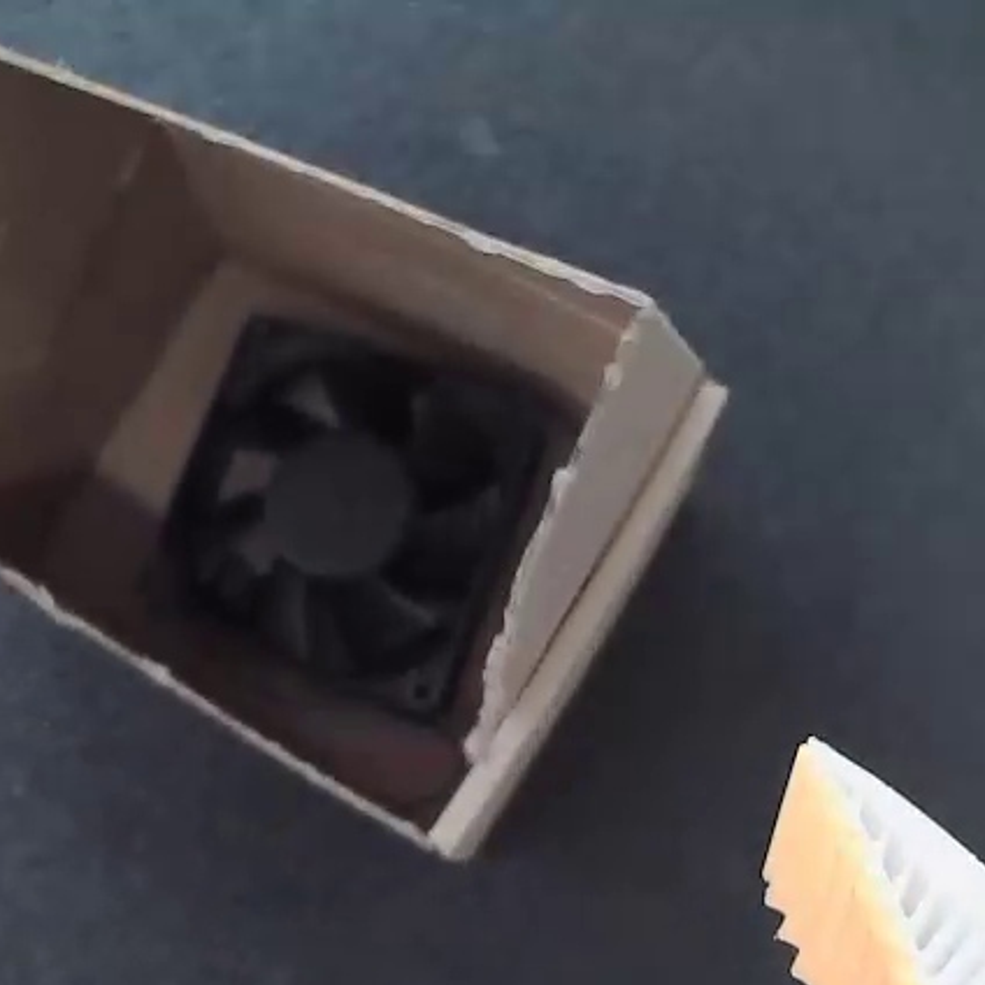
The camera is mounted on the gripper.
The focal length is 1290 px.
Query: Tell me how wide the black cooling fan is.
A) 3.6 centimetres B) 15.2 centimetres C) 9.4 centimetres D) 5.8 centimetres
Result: C
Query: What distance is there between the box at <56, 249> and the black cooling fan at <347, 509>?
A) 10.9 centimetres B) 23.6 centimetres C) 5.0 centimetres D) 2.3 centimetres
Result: A
